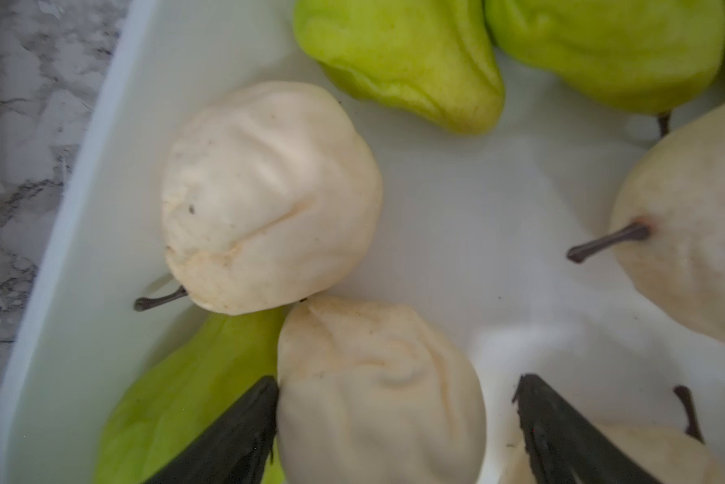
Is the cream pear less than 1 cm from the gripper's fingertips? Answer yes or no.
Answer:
No
